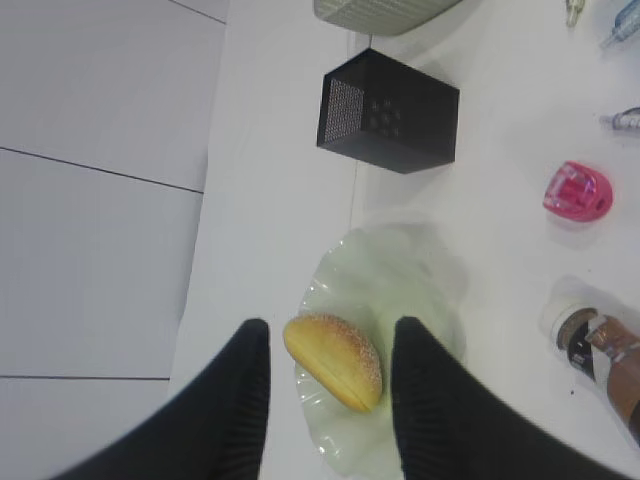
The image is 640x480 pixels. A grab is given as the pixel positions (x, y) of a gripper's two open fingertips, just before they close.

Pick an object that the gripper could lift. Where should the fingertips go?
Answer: [[545, 180], [630, 209]]

